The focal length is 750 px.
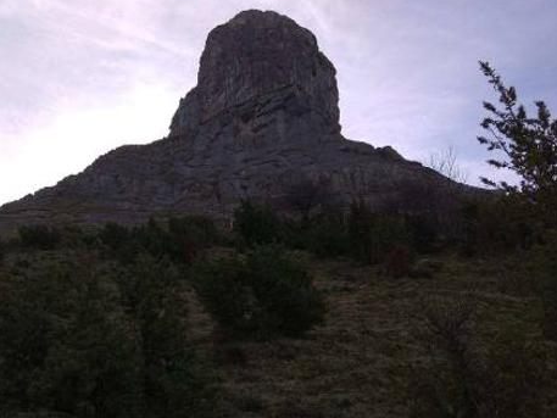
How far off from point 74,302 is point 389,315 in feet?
34.7

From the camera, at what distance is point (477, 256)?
27.2 m

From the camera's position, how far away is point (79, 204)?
78.0 meters

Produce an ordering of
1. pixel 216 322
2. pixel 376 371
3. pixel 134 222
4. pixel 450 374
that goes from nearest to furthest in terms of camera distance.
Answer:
pixel 450 374
pixel 376 371
pixel 216 322
pixel 134 222

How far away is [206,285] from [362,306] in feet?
17.0

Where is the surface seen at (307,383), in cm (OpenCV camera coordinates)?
(42, 254, 1093)

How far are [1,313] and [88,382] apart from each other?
1.97 meters

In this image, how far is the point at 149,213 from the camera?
6907 centimetres

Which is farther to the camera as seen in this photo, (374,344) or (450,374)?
(374,344)

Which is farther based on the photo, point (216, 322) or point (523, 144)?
point (216, 322)

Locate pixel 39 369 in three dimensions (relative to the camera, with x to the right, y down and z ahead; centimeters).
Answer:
(-229, 154, 714)

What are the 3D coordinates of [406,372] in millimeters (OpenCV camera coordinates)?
(1056, 1349, 6225)

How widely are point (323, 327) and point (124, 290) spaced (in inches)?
304

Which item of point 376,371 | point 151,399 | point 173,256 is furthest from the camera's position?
point 173,256

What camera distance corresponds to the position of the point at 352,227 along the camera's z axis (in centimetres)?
2890

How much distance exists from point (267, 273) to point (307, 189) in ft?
164

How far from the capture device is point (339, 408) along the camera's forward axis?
31.5 ft

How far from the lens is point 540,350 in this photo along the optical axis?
19.1 feet

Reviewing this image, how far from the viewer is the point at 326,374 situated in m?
11.5

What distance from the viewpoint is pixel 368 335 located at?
1436 centimetres

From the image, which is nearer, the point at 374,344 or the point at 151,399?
the point at 151,399

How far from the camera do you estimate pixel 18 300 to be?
7944 millimetres

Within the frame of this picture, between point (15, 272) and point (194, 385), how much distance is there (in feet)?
18.5
